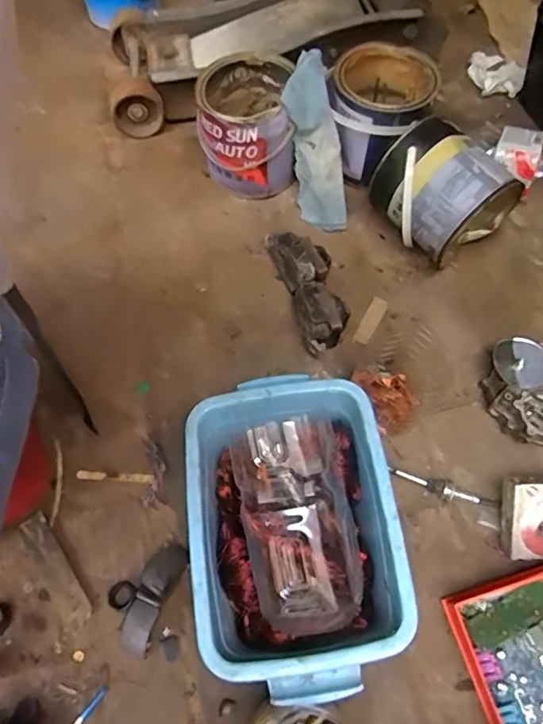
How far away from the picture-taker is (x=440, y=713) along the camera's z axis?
0.567 m

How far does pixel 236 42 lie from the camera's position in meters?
0.993

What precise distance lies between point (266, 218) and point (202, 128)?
0.558 ft

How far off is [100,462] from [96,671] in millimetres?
237

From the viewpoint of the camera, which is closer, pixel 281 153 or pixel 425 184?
pixel 425 184

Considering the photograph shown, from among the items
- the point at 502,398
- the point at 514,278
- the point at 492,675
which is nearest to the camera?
the point at 492,675

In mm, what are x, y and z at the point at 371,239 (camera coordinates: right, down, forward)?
(161, -196, 869)

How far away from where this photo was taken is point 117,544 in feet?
2.134

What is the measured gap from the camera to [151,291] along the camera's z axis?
2.726 feet

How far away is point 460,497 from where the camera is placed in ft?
2.181

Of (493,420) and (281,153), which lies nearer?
(493,420)

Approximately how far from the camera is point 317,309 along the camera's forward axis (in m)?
0.736

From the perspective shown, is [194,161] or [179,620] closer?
[179,620]

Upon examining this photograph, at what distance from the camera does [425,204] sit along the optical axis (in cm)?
72.9

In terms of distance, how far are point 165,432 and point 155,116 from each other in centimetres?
58.6

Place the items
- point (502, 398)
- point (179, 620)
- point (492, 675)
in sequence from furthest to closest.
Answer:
point (502, 398) → point (179, 620) → point (492, 675)

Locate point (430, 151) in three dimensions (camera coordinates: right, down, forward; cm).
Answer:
(21.2, -28.1, 72.3)

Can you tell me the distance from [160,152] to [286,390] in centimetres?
60.8

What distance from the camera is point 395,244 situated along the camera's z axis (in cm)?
86.1

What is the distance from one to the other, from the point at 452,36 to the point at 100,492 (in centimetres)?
105.9

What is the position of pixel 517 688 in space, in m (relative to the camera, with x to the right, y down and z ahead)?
(0.244, 0.324, 0.538)

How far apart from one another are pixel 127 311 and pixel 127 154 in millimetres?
337

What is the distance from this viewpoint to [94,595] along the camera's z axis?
0.627 metres
